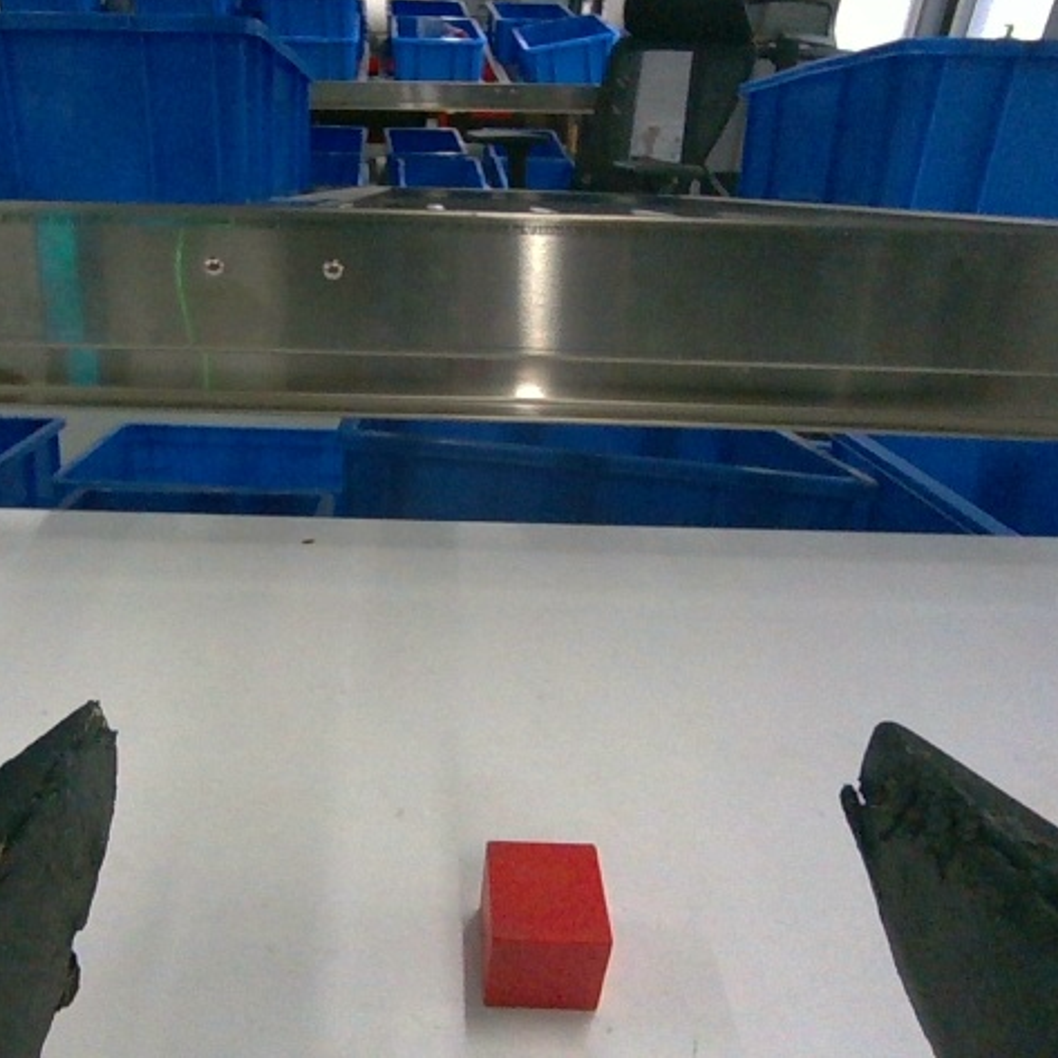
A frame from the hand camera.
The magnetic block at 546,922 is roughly 4 cm across.
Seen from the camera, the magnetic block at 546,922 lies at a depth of 26 cm.
